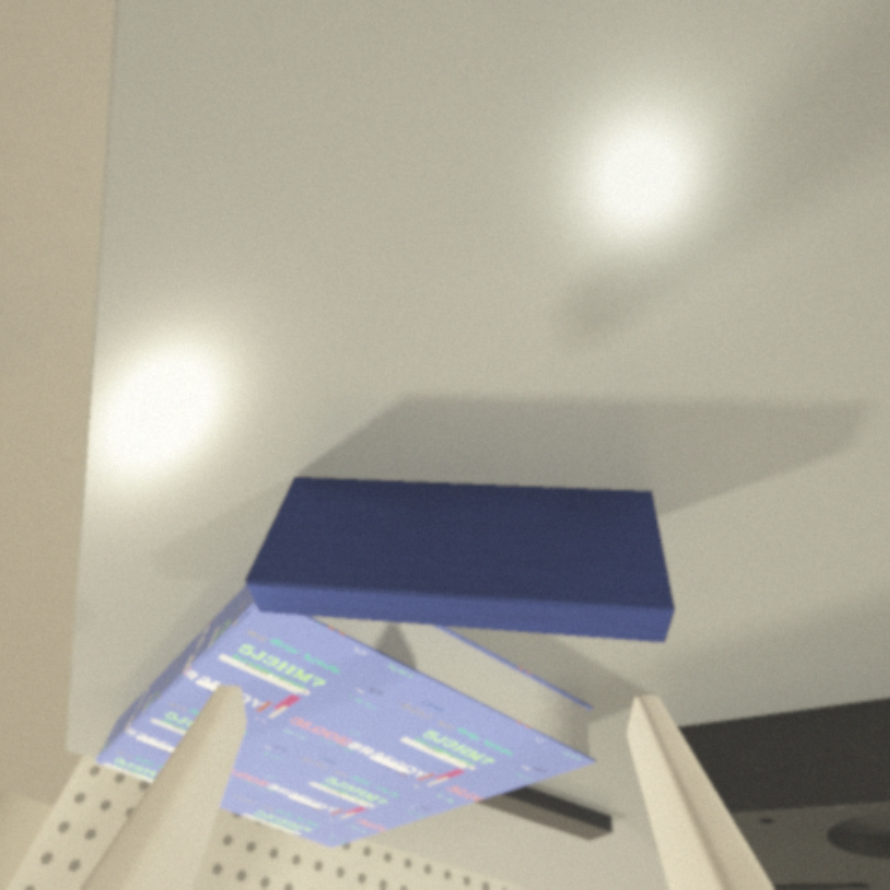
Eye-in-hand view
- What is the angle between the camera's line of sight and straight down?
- Around 41°
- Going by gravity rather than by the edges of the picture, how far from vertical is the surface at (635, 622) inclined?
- Around 90°
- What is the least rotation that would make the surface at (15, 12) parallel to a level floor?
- Around 0°
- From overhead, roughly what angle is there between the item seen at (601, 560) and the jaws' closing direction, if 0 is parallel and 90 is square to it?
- Around 5°
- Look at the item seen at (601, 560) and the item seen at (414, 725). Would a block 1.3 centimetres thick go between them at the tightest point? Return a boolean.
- True
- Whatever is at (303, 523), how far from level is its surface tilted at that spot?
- Around 90°
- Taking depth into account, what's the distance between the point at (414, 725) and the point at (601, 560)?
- Around 13.5 centimetres
